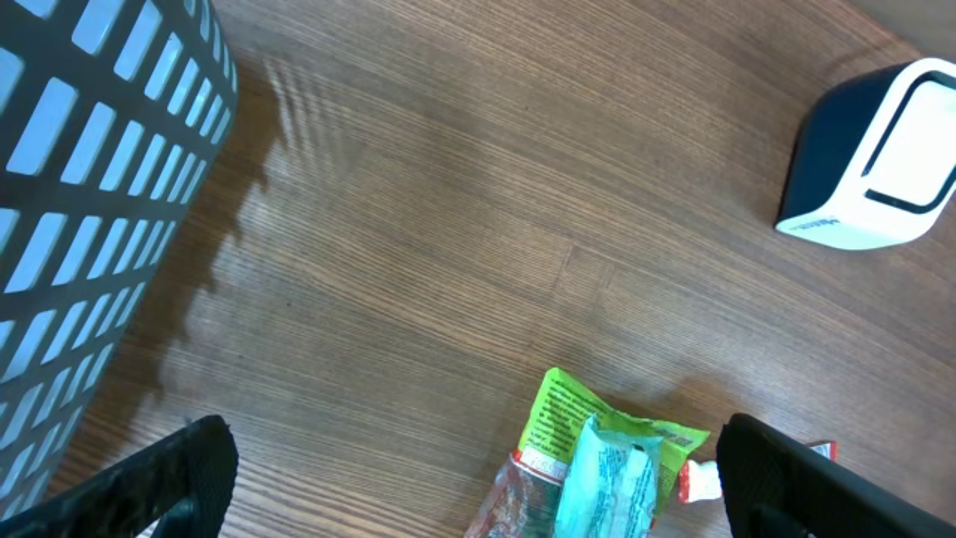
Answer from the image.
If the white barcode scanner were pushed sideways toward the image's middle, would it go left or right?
Left.
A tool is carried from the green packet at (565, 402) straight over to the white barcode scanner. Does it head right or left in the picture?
Right.
